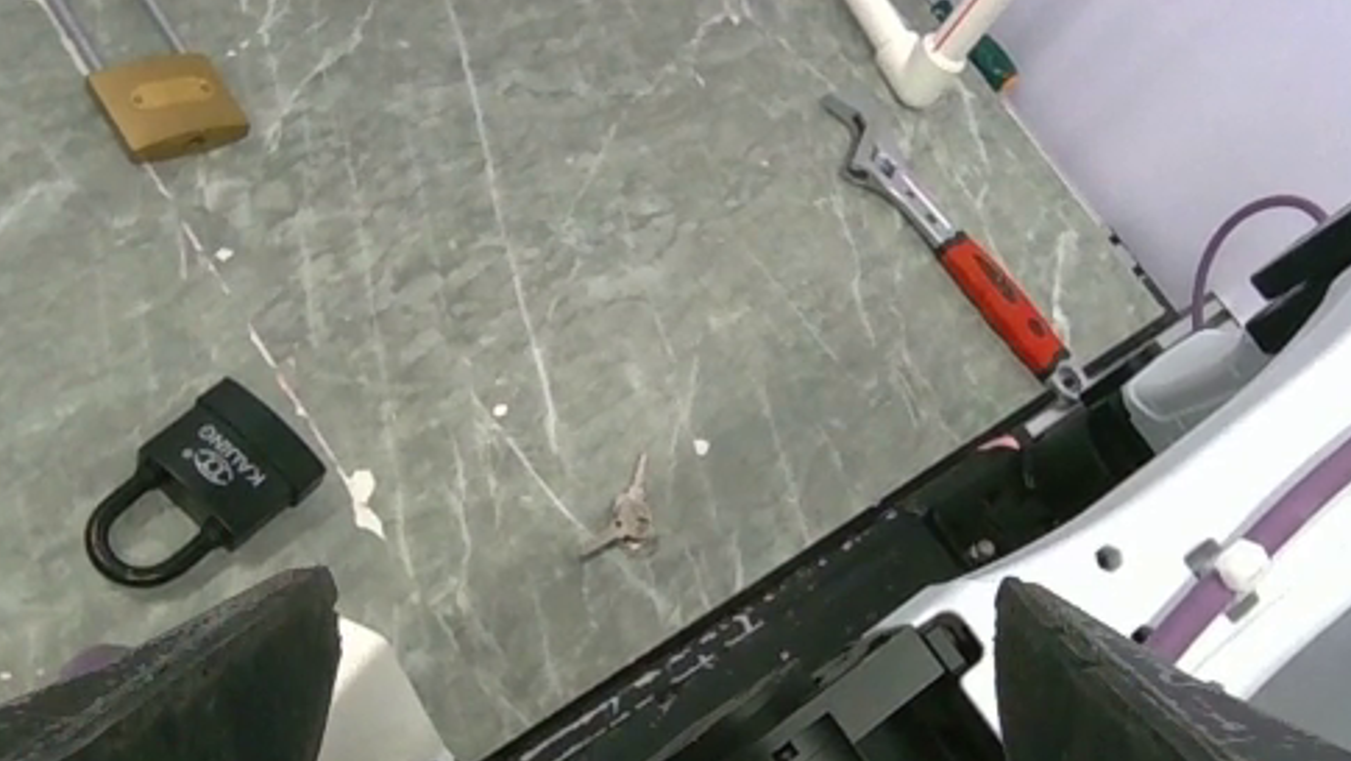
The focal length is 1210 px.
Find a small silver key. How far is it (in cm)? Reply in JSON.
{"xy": [622, 511], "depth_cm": 57.8}
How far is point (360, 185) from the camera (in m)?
0.597
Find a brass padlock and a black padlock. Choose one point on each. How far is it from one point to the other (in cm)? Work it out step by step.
Brass padlock: pixel (160, 90), depth ≈ 54.9 cm
Black padlock: pixel (201, 483), depth ≈ 46.5 cm
Offset in the image plane ≈ 18.7 cm
Depth offset = 54.9 - 46.5 = 8.4 cm
Distance = √(offset in the image plane² + depth offset²) = √(18.7² + 8.4²) = 20.5 cm
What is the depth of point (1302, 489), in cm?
25.3
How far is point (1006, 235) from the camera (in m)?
0.827
